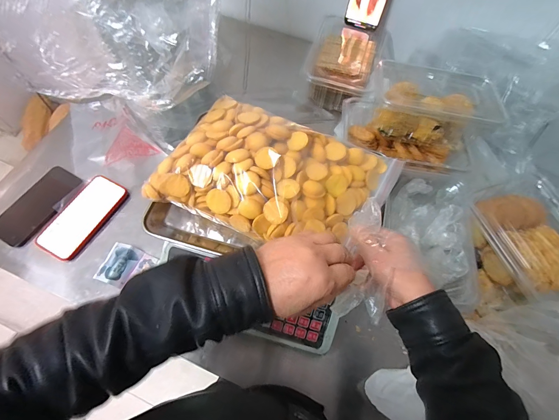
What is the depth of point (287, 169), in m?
0.35
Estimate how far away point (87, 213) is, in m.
0.54
